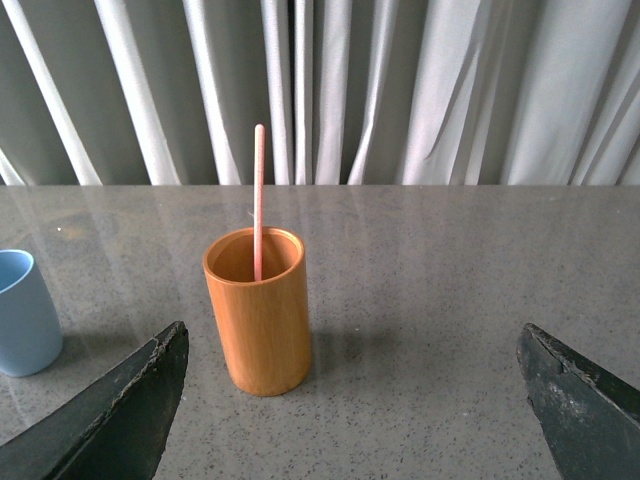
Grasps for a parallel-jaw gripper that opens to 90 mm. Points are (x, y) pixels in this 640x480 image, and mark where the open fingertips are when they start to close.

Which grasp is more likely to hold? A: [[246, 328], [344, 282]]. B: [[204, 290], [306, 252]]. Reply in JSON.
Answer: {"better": "B", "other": "slips"}

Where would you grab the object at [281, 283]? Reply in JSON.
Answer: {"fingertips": [[200, 269], [308, 254]]}

